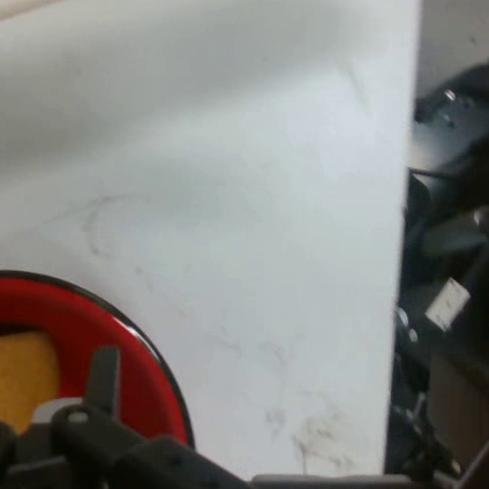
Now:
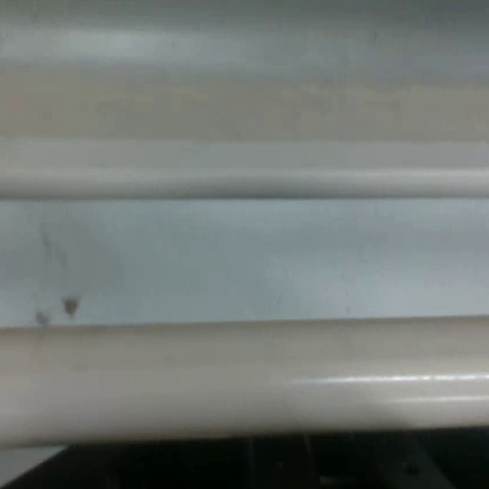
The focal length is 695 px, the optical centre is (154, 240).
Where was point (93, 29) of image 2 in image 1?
out of view
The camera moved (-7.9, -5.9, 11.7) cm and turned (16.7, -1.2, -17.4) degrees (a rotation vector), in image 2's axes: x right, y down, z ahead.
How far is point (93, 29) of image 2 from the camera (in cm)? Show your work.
In image 1: out of view, so can't triangulate
Depth ≈ 32.4 cm
